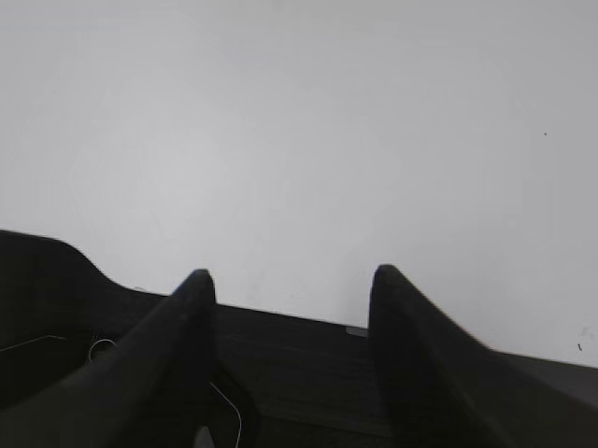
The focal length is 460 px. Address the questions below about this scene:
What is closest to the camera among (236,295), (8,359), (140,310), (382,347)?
(382,347)

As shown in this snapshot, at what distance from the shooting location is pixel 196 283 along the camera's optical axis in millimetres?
107

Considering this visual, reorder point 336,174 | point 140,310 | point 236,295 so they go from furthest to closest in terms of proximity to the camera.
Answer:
point 140,310 → point 336,174 → point 236,295

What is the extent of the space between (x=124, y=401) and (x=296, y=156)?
267 millimetres

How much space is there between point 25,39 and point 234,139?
17.3 centimetres

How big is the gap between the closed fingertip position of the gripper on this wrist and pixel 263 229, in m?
0.189

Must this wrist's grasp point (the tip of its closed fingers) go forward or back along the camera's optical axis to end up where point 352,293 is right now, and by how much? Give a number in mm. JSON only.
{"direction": "forward", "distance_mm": 178}

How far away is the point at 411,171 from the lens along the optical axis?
12.73 inches

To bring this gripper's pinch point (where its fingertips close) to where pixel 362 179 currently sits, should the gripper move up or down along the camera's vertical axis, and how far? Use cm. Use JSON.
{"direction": "up", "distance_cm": 4.4}

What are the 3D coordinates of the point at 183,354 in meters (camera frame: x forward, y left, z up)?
(0.090, 0.023, -0.029)

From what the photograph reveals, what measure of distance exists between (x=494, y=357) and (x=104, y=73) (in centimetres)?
33.4

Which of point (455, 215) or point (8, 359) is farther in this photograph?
point (8, 359)

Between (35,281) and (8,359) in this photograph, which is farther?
(35,281)

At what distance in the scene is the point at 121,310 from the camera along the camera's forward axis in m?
0.943

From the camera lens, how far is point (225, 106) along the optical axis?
13.05 inches

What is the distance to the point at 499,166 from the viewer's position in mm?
327

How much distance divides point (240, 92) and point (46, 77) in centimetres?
13.9

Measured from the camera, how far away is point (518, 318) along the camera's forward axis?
29.9cm

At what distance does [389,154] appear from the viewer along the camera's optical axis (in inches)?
12.84

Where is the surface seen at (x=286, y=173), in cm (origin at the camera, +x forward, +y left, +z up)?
(32.0, 1.0, 2.3)

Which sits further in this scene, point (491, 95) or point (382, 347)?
point (491, 95)

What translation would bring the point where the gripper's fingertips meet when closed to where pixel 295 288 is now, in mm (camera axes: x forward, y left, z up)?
(178, 2, -28)

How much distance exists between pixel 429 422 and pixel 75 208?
0.289 m

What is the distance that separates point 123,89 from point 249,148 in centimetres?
10.1

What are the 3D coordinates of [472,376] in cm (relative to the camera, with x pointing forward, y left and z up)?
(7.2, -2.7, -2.7)

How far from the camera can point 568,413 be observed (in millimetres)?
62

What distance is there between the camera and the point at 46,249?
0.982 meters
